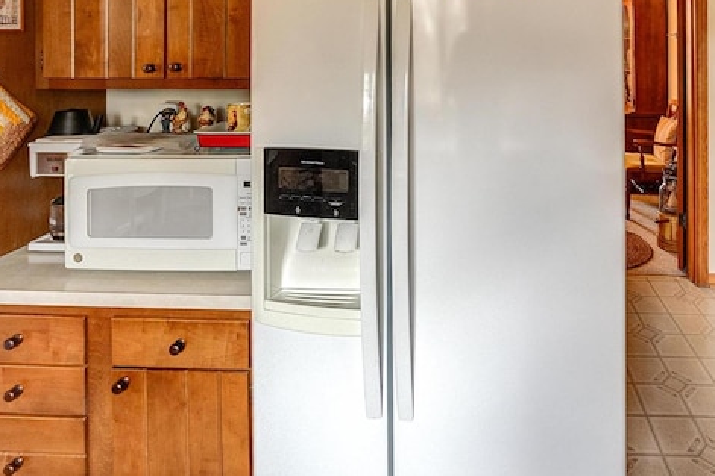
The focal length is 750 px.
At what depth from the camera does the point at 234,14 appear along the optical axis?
240 cm

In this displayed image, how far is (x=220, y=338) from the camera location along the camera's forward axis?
2.06 m

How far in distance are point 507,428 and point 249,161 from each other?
103cm

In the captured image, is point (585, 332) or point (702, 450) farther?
point (702, 450)

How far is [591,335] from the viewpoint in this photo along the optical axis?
1.75m

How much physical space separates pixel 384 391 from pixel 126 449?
2.70ft

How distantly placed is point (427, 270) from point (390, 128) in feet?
1.10

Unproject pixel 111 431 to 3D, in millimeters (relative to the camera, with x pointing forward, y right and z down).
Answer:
(2129, -692, 545)

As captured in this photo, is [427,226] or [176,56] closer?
[427,226]

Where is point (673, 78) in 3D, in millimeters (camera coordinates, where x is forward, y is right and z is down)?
(8175, 3477, -1763)

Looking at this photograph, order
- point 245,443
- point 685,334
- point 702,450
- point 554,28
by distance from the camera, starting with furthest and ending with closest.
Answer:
1. point 685,334
2. point 702,450
3. point 245,443
4. point 554,28

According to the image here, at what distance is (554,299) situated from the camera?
68.2 inches

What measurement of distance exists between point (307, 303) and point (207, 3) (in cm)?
114

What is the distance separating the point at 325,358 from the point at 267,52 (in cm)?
74

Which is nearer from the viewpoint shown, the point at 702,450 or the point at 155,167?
the point at 155,167

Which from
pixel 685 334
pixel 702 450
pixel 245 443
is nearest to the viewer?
pixel 245 443

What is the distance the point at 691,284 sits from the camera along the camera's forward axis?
5.13m

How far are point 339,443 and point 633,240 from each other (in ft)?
17.4

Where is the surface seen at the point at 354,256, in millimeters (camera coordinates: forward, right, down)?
(1857, -7, 47)

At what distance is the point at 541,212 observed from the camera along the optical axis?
67.0 inches

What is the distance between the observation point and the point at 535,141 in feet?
5.52

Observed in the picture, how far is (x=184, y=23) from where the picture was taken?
2.42 m

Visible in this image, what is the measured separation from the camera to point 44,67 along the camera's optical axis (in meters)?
2.48
